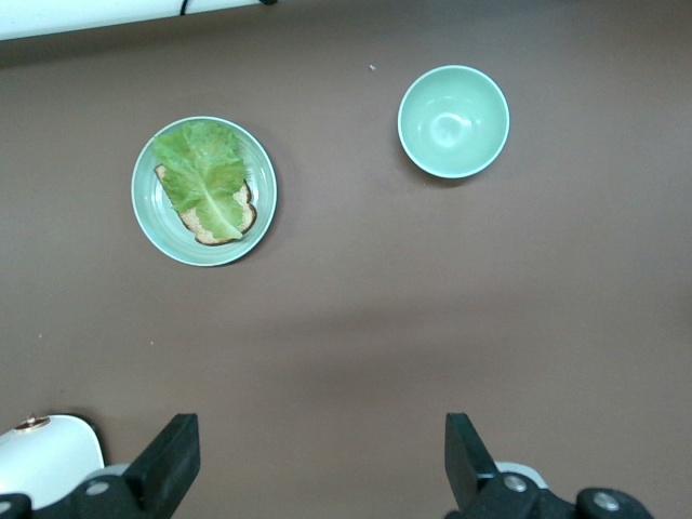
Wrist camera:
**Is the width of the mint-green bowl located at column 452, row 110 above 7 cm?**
yes

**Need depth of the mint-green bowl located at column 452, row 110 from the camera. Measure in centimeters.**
54 cm or so.

